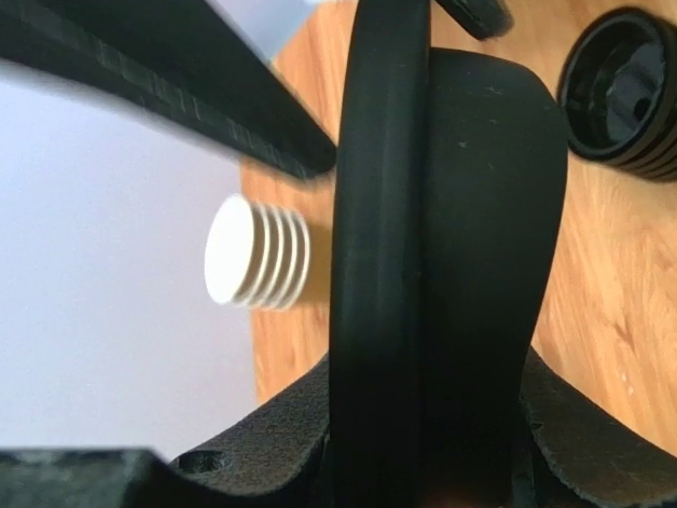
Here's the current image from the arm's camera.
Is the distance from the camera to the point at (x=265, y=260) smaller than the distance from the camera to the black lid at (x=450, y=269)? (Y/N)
N
